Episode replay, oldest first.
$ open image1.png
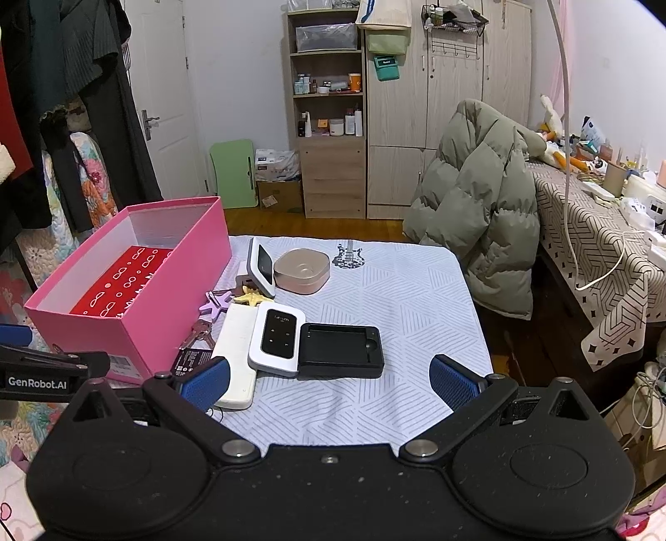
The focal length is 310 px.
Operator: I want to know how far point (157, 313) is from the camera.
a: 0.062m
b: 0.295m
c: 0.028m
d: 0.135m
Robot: b
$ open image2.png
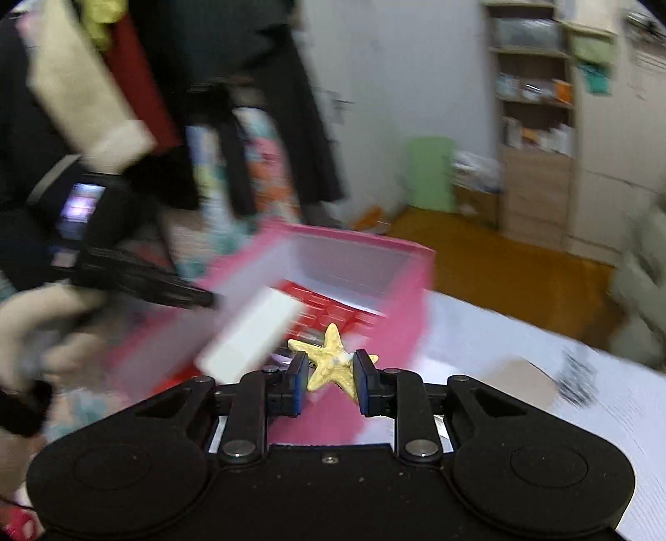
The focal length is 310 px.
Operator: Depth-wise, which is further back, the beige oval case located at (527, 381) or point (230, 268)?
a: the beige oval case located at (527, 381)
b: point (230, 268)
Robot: b
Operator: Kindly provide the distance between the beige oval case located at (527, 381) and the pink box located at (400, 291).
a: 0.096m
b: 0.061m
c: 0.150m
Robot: c
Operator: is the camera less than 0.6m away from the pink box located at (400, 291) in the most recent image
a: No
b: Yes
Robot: b
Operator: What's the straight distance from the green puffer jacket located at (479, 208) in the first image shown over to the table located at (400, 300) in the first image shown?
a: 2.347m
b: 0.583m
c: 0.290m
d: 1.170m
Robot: b
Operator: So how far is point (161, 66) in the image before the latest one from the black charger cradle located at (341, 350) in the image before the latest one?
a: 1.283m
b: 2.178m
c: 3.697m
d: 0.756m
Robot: b
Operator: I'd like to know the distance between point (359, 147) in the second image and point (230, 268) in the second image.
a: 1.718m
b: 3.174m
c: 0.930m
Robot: a
